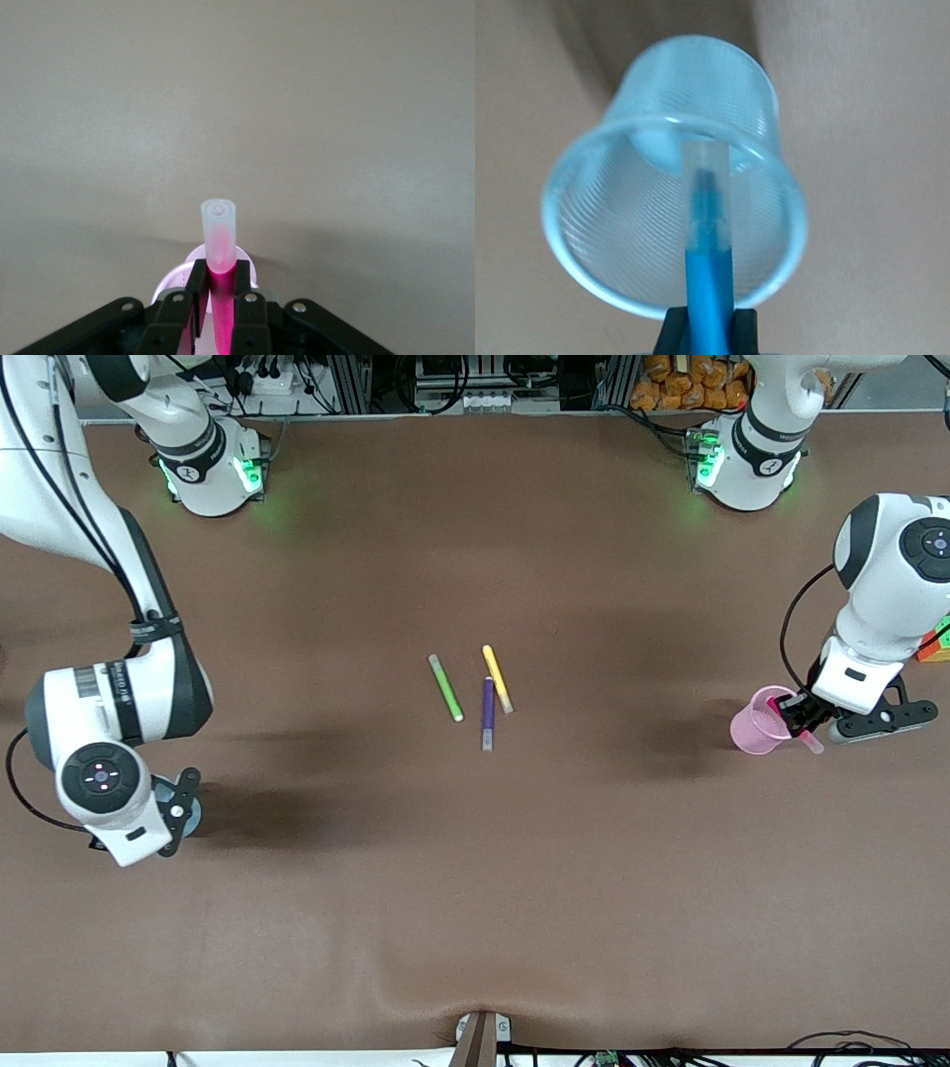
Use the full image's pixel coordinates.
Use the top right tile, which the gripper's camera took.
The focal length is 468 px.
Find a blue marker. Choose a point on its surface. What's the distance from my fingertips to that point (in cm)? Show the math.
Where the fingertips would meet: at (711, 334), depth ≈ 16.4 cm
Blue marker: at (708, 307), depth ≈ 14.3 cm
Ahead = object depth − fingertip depth = 14.3 − 16.4 = -2.1 cm
Right of the fingertips ≈ 0.1 cm
Down from the fingertips ≈ -1.6 cm
Straight-line distance = √(ahead² + right² + down²) = √((-2.1)² + 0.1² + (-1.6)²) = 2.6 cm
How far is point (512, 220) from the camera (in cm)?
28.6
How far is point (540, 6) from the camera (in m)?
0.211
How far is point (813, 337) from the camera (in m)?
0.351
